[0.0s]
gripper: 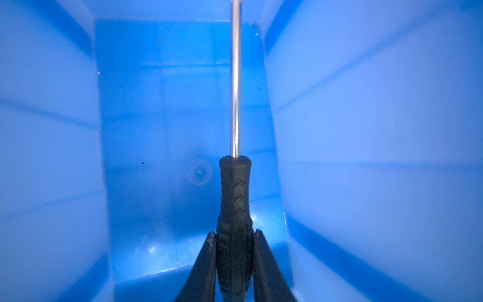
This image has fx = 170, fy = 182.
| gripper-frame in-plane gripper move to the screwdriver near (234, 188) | 0.0 inches to the left / 1.4 inches up |
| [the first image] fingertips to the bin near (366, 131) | 3.2 inches |
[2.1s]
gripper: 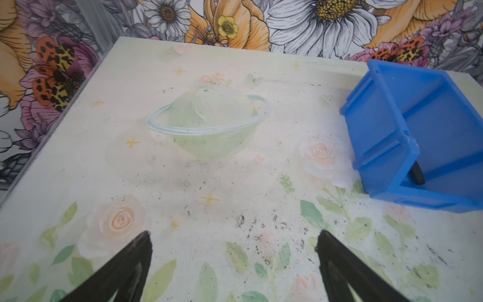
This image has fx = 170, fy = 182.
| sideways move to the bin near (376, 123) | 10.0 inches to the right |
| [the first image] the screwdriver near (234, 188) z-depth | 3.1 inches |
